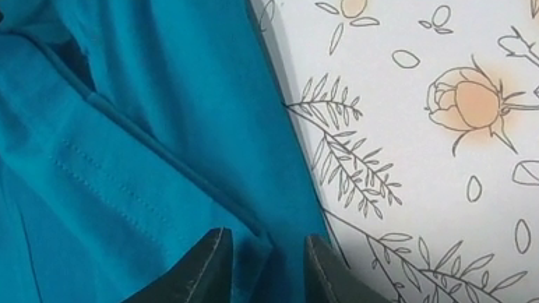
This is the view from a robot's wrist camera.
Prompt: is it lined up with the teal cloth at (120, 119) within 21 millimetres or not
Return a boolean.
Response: False

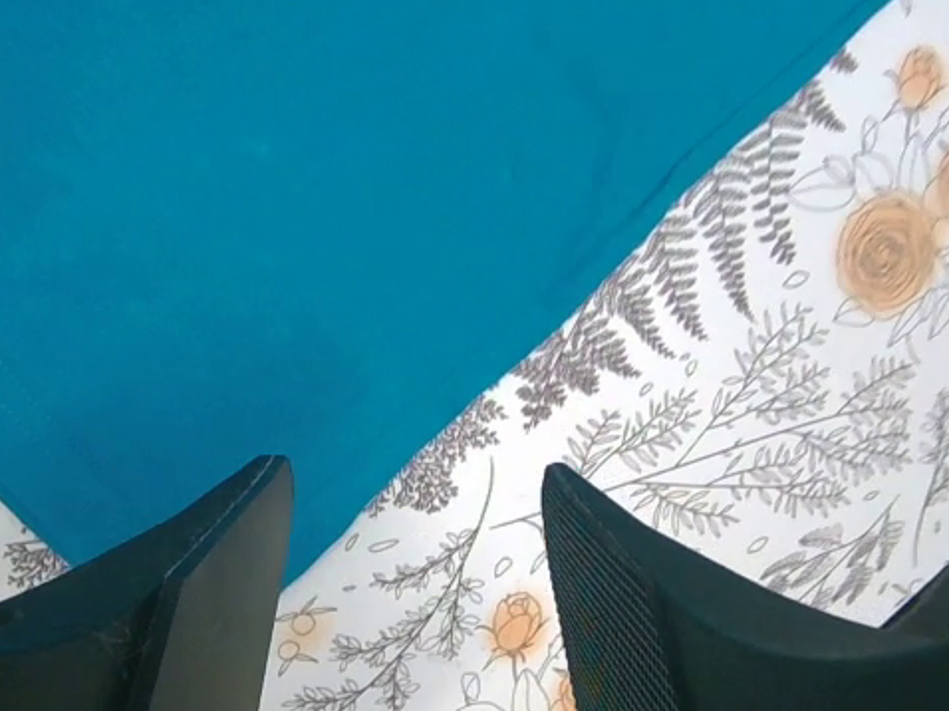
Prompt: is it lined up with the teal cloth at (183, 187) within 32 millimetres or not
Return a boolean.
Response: False

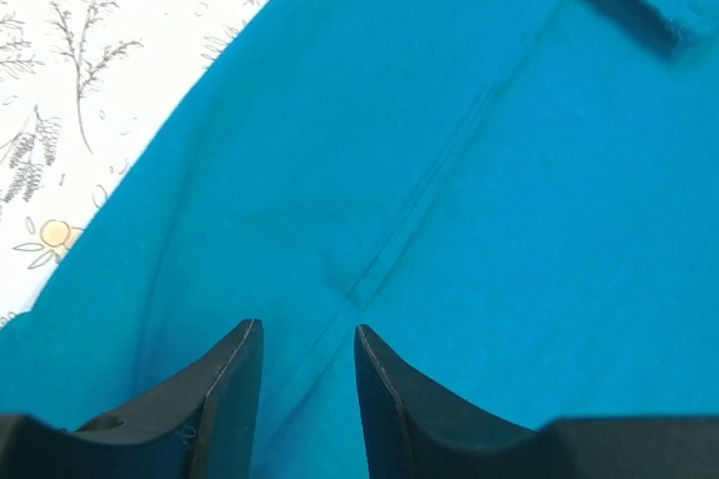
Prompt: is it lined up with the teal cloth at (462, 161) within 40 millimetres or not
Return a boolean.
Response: False

